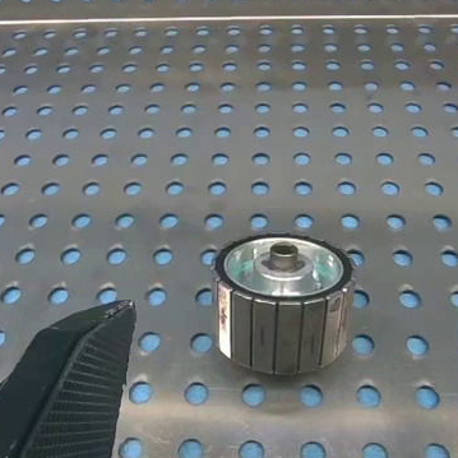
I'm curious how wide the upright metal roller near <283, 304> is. Looks like 3.6 cm.
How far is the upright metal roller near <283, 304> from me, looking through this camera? The camera is 12.8 cm from the upright metal roller near <283, 304>.
